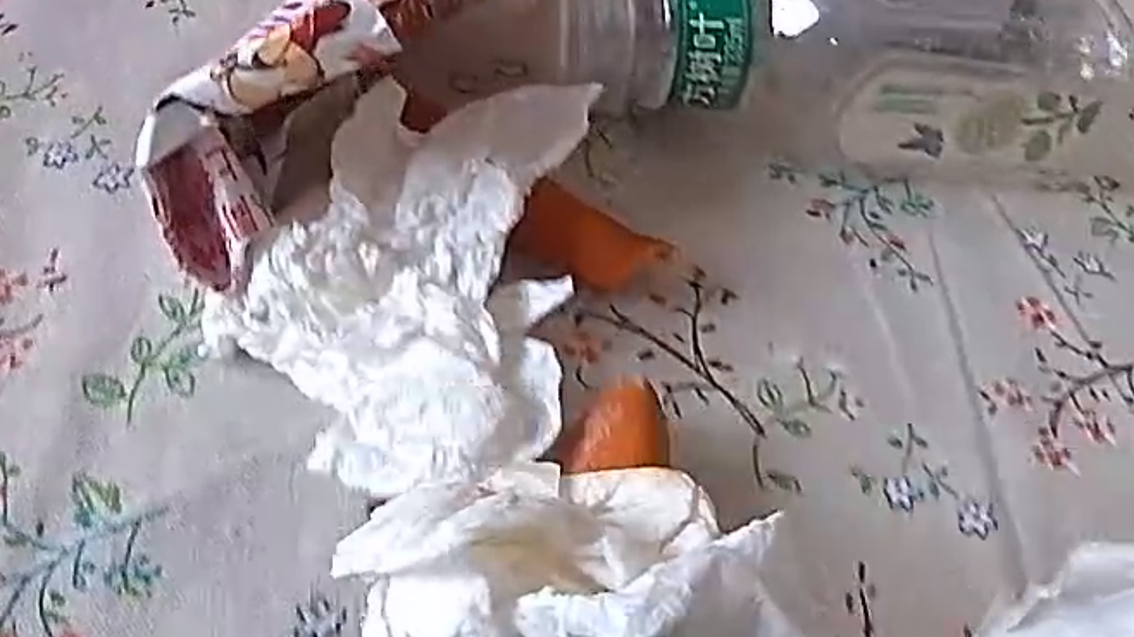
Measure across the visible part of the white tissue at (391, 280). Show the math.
Physical span ≈ 6.3 cm
Opposite edges: (253, 265), (563, 300)
Apparent span = √((563 - 253)² + (300 - 265)²) = 312 px
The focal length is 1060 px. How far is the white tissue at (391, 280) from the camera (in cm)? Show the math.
Distance from the camera = focal length · physical span / apparent span = 1060 · 6.3 / 312 = 21.4 cm
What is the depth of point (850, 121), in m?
0.25
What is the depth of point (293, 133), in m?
0.22
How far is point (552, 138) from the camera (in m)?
0.23
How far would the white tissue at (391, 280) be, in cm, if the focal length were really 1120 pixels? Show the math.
Distance from the camera = focal length · physical span / apparent span = 1120 · 6.3 / 312 = 22.6 cm
